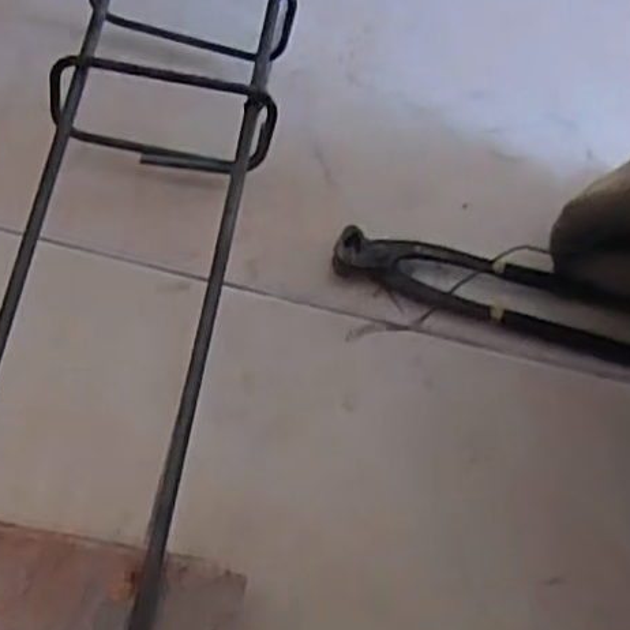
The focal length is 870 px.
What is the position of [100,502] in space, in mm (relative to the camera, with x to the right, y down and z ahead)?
(-131, 112, 524)

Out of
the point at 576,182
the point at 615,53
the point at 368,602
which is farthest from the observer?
the point at 615,53

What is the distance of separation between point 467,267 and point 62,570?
12.80 inches

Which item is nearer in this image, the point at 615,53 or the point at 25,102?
the point at 25,102

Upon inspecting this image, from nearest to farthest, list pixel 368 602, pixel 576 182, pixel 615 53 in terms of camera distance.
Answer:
pixel 368 602, pixel 576 182, pixel 615 53

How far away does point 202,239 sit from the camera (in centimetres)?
56.6

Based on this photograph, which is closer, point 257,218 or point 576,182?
point 257,218

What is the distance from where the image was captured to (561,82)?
0.691 m

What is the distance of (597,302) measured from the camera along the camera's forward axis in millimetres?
610

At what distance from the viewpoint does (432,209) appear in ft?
2.057

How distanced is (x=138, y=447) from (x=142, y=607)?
0.446 feet

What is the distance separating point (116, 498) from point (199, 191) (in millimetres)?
203

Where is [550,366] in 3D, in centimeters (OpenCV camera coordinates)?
(15.2, 3.2, 59.7)

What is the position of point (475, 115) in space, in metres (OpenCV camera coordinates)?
(0.120, -0.153, 0.670)

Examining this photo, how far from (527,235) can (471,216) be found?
0.041 metres

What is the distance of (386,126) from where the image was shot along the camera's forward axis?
647 millimetres

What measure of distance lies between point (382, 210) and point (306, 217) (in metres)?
0.057

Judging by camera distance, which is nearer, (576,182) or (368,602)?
(368,602)

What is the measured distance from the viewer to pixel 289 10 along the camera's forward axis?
22.59 inches

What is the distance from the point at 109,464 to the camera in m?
0.532

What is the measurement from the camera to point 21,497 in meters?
0.514

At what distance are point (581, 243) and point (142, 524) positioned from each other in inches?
13.01

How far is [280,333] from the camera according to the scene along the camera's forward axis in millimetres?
568
